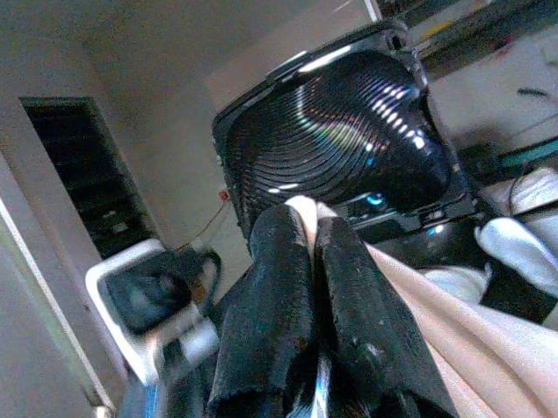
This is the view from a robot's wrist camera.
The estimated depth of the spot at (471,190) from the camera is 639 millimeters.
The estimated depth of the spot at (348,167) from the camera is 701 millimeters.
The estimated depth of the spot at (460,262) from the camera is 627 millimeters.
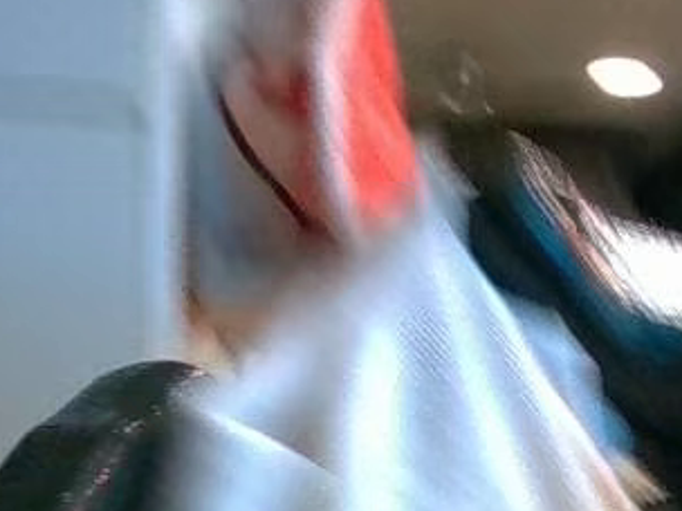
The estimated depth of the spot at (187,438) from the camera is 80 millimeters.
The estimated depth of the spot at (54,426) from the camera is 78 millimeters.
The estimated depth of the spot at (19,505) from the camera is 68 millimeters.
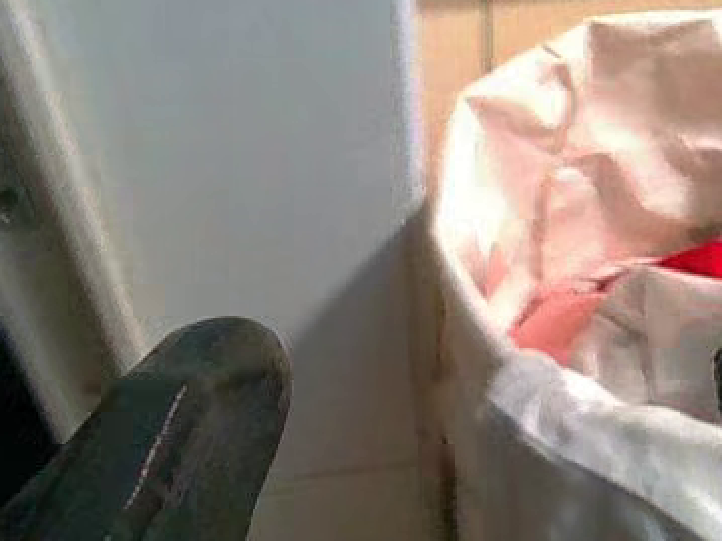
The estimated depth of the spot at (654,177) from the camera is 503 millimeters.
The estimated depth of the spot at (312,143) from the camera is 326 millimeters.
The estimated depth of the spot at (107,260) from the camera is 340 millimeters.
